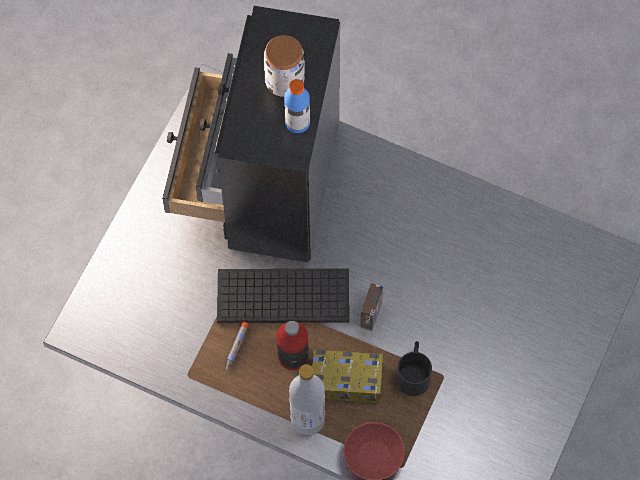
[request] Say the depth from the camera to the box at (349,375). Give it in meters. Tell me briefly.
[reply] Roughly 4.28 m.
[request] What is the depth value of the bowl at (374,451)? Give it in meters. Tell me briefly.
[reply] It's 4.26 m away.
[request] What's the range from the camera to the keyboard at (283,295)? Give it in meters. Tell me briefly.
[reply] Roughly 4.40 m.
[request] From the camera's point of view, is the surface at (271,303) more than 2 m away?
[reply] yep
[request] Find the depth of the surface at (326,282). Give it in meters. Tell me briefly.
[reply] I'd say 4.42 m.
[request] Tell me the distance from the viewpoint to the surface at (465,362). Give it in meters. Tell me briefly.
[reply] Approximately 4.35 m.
